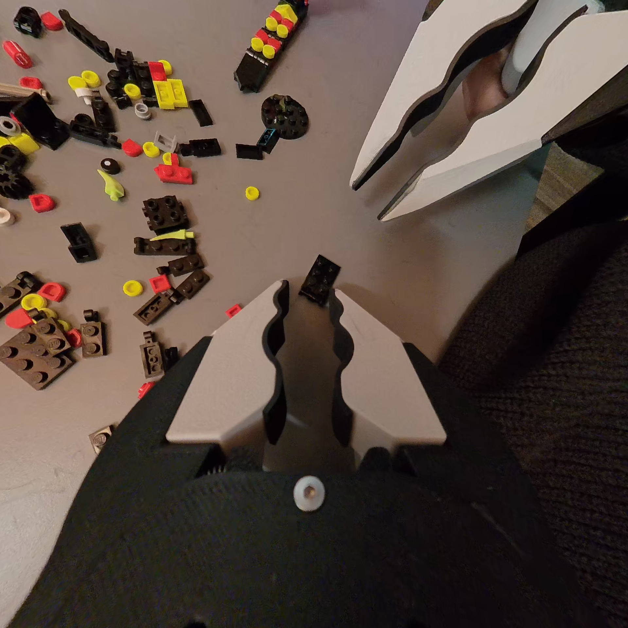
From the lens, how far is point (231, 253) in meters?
0.15

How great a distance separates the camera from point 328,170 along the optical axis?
0.18m

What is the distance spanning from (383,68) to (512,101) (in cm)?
16.9

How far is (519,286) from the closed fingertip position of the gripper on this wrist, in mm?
148

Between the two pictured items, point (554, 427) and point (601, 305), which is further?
point (601, 305)

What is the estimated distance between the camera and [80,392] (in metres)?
0.12

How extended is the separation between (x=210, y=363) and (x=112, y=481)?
0.04 meters

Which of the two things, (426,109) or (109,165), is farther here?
(109,165)

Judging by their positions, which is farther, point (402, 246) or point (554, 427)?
point (402, 246)

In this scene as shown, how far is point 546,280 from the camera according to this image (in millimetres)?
180

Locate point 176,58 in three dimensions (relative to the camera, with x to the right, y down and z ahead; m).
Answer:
(-0.087, -0.162, 0.166)

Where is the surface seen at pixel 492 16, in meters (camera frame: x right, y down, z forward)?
(0.067, -0.111, 0.098)

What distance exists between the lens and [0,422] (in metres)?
0.11

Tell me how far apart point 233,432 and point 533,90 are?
0.16m

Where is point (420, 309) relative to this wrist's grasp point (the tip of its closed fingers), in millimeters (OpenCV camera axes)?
(72, 11, 26)

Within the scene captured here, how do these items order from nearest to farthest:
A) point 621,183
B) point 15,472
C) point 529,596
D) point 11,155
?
point 529,596 < point 15,472 < point 11,155 < point 621,183

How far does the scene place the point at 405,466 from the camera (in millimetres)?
62

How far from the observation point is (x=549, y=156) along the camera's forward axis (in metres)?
1.53

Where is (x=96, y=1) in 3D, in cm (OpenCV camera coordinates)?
(-13.1, -18.8, 15.9)

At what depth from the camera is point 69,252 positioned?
0.13m

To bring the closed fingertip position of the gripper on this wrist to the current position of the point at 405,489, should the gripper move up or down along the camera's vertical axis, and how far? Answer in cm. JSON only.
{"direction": "down", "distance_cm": 4.8}

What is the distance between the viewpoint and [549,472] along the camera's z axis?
11.3 cm

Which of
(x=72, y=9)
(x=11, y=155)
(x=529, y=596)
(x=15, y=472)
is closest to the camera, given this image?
(x=529, y=596)

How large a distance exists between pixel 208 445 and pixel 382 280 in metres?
0.14

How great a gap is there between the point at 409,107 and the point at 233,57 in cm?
14.5

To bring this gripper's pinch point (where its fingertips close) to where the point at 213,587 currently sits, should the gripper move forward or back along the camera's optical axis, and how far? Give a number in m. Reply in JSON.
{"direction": "back", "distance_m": 0.113}

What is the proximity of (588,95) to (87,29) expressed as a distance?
24.4cm
